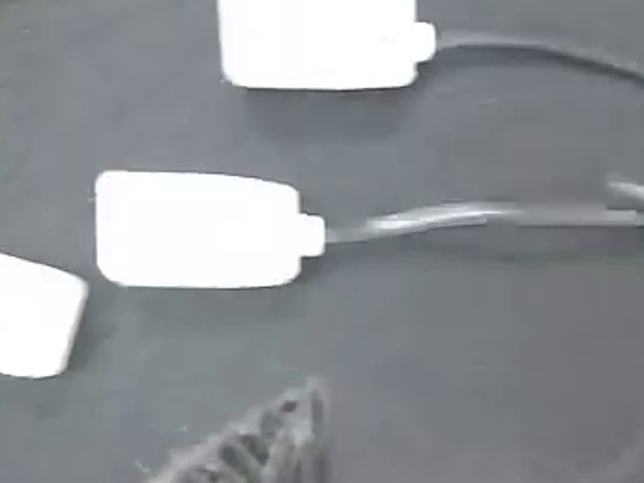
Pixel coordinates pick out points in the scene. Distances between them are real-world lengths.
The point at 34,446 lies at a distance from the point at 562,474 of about fifteen centimetres.
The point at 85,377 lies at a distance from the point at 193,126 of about eight centimetres.
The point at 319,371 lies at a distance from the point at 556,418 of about seven centimetres.
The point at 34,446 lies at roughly twenty-five centimetres from the camera.
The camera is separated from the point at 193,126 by twenty-six centimetres.
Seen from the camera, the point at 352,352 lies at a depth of twenty-five centimetres.
